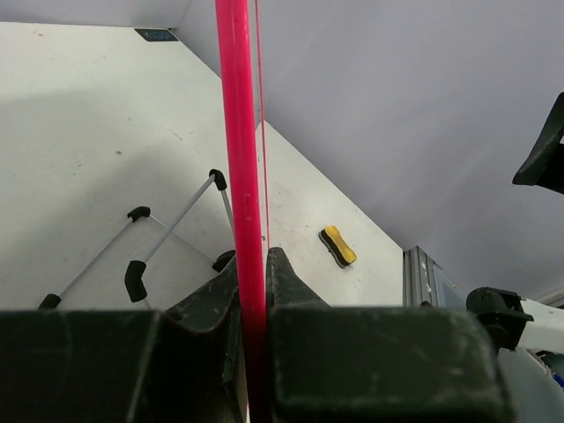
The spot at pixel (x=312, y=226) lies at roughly 0.590 m from the camera.
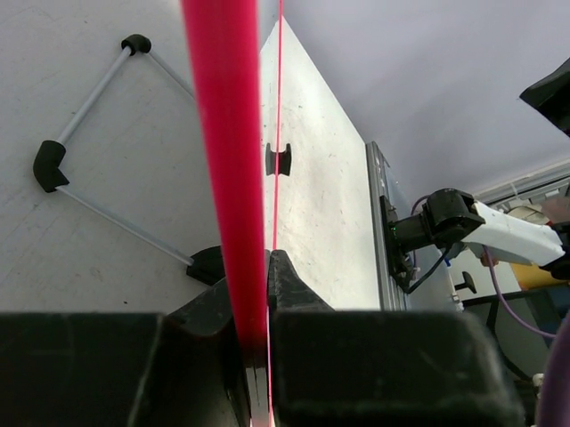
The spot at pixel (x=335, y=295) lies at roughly 0.383 m from the camera.
